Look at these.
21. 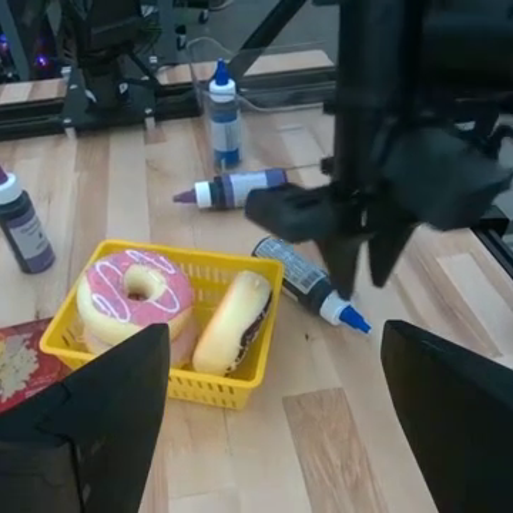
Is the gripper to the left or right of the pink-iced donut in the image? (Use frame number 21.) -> right
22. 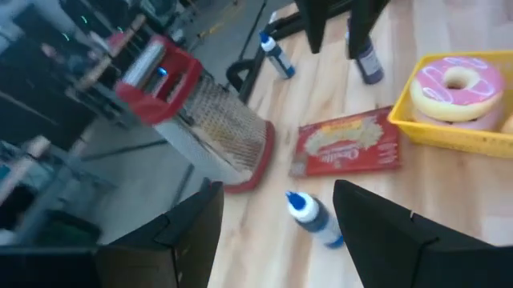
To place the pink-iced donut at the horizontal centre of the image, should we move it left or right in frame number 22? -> left
